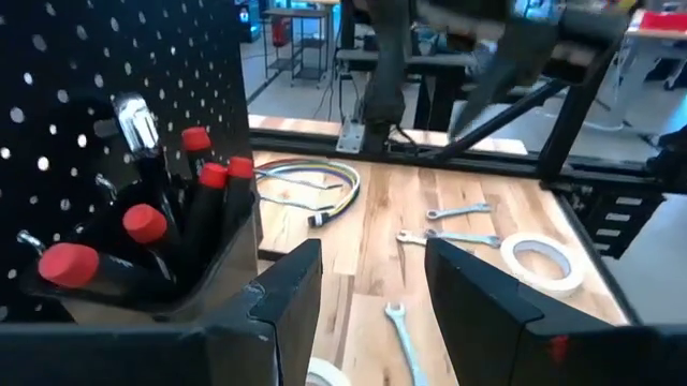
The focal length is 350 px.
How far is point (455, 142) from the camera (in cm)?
72.3
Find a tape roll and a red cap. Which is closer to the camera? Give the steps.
Tape roll: at (523, 241), depth ≈ 54.1 cm
Red cap: at (68, 264), depth ≈ 11.8 cm
Depths: 11.8 < 54.1
Closer: red cap
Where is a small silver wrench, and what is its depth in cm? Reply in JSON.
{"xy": [394, 312], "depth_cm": 44.2}
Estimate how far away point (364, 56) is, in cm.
113.3
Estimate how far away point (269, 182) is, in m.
0.673
